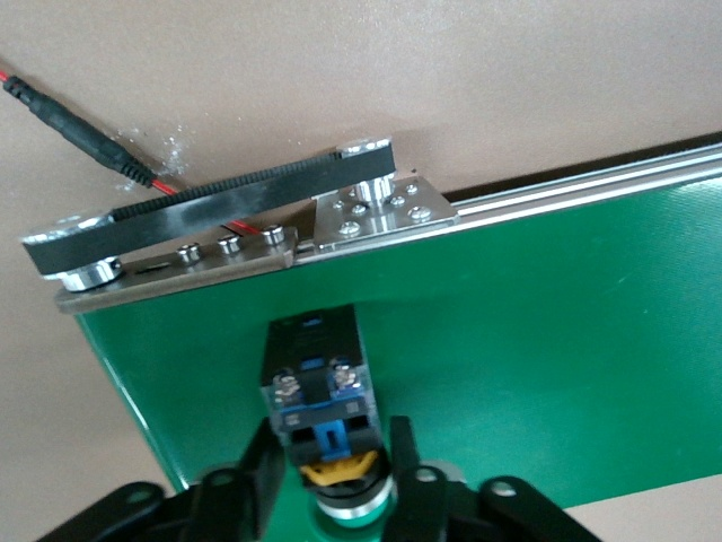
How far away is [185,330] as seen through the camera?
147mm

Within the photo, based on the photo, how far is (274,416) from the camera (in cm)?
11.7

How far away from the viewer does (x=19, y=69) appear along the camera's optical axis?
0.551 feet

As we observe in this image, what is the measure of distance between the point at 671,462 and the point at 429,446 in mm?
114

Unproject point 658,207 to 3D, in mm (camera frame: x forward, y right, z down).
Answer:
(143, 97, -23)

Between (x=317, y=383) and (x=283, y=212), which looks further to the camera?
(x=283, y=212)

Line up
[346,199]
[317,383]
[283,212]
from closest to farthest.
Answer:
[317,383] → [346,199] → [283,212]

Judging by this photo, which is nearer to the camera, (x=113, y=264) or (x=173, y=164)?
(x=113, y=264)

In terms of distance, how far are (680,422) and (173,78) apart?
0.843 feet

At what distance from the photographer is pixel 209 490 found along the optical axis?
0.365ft

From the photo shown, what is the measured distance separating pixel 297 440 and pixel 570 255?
0.349 feet

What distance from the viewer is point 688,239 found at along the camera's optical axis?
0.15 metres

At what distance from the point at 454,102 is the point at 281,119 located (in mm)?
75

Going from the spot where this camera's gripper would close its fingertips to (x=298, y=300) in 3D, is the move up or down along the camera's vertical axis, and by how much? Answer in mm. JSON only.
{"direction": "up", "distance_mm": 54}

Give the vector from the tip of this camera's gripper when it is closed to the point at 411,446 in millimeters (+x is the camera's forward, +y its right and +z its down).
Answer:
(-28, 25, -9)

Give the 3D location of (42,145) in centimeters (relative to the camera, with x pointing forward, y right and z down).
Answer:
(18.0, -13.4, -5.4)

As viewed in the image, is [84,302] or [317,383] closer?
[317,383]

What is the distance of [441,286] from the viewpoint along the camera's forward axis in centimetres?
14.8

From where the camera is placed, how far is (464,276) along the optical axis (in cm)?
14.7

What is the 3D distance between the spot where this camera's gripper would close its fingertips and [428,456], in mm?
42

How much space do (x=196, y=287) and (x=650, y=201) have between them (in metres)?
0.15

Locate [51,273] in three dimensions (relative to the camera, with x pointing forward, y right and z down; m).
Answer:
(0.136, -0.099, -0.001)

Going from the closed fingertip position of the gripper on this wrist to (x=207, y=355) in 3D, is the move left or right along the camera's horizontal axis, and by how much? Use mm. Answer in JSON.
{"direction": "left", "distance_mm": 45}

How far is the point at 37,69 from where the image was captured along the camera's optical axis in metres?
0.17

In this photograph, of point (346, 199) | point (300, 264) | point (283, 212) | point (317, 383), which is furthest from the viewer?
point (283, 212)

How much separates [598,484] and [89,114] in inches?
10.71

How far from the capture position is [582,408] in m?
0.18
